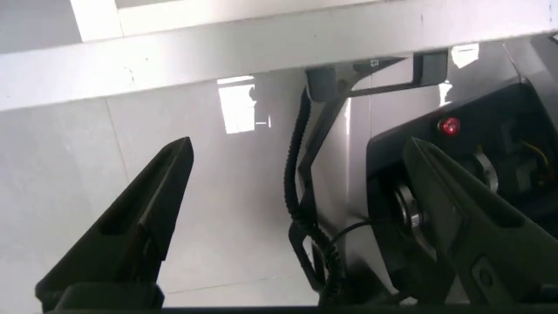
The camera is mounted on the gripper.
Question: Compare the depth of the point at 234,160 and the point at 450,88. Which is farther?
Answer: point at 234,160

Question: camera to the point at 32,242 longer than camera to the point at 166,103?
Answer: yes

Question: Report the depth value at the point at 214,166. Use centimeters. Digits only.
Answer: 65.5

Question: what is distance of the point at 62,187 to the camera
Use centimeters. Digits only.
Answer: 66.6

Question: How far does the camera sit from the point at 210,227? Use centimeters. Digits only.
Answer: 71.1

